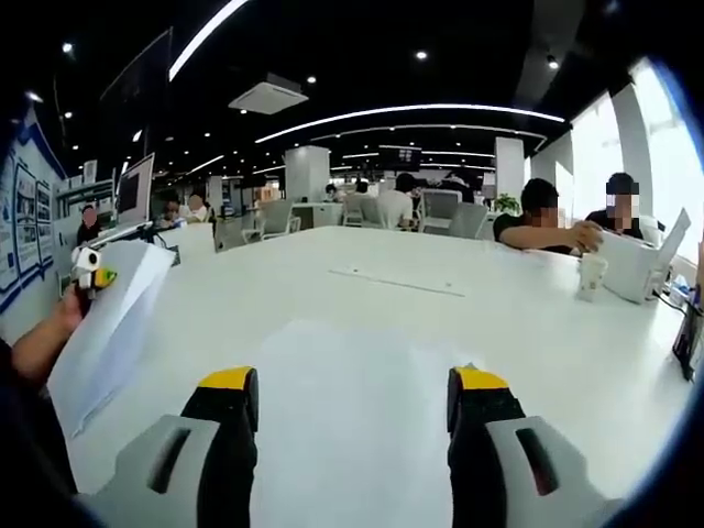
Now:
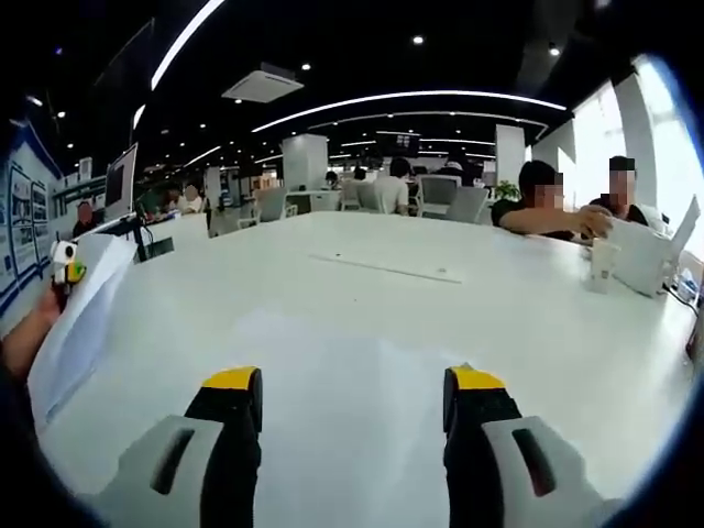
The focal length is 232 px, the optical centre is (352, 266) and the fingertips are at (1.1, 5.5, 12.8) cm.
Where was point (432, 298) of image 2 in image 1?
[441, 309]
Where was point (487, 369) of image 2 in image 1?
[490, 369]
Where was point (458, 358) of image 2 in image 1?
[463, 357]
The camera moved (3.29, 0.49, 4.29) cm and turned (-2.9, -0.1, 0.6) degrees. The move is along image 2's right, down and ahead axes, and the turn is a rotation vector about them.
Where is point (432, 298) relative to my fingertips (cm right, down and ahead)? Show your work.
Match in image 1: (441, 309)
Lens distortion: too large to triangulate
Estimated depth ≈ 28.3 cm
Right of the camera ≈ 10.3 cm
Down from the camera ≈ 4.1 cm
From the fingertips = (right, down, depth) - fingertips = (10.3, 4.1, 28.3) - (1.1, 5.5, 12.8) = (9.2, -1.4, 15.5) cm
Would the fingertips close on that exact spot? no
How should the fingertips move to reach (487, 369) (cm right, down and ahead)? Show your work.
Match in image 1: (490, 369)
Lens distortion: too large to triangulate
Estimated depth ≈ 15.8 cm
Right of the camera ≈ 11.4 cm
Down from the camera ≈ 8.6 cm
From the fingertips = (right, down, depth) - fingertips = (11.4, 8.6, 15.8) - (1.1, 5.5, 12.8) = (10.3, 3.1, 3.0) cm
Would the fingertips close on that exact spot? no
